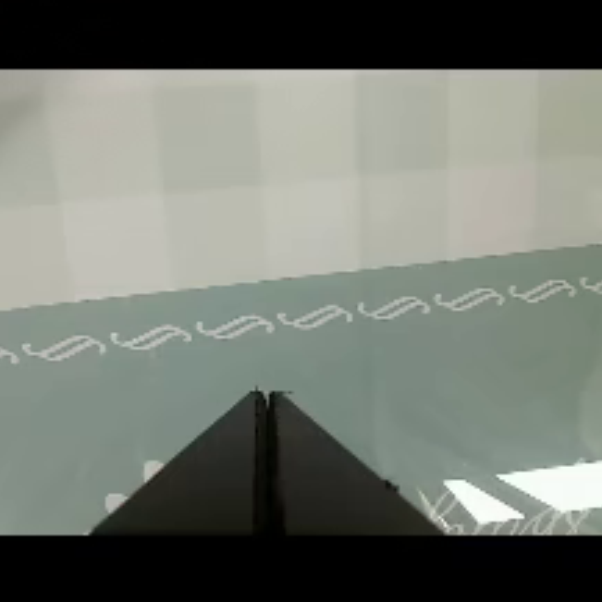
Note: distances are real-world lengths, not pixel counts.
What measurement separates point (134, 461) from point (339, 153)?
0.520 feet

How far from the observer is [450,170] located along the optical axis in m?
0.290

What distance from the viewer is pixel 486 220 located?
0.298 m

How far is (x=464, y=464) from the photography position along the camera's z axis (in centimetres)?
32.2

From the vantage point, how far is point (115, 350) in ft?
0.903

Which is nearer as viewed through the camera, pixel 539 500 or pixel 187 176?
pixel 187 176

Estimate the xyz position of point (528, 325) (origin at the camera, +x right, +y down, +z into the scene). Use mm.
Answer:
(106, 12, 314)

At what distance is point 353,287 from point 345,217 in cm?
3.1

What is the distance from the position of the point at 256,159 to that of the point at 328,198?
34 millimetres

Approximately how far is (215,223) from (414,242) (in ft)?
0.287

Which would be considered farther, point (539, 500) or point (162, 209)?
point (539, 500)

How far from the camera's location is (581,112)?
0.296m

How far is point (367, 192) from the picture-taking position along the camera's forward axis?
28.4 centimetres

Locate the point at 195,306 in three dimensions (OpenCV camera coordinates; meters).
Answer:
(-0.044, 0.002, 0.279)

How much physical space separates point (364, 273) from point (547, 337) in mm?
96

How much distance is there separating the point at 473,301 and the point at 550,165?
68mm

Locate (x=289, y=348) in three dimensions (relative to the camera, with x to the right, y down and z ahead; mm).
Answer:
(-5, 21, 291)

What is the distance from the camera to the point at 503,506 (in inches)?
13.08

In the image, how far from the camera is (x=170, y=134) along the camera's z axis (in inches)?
10.30

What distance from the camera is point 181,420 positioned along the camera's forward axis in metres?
0.287
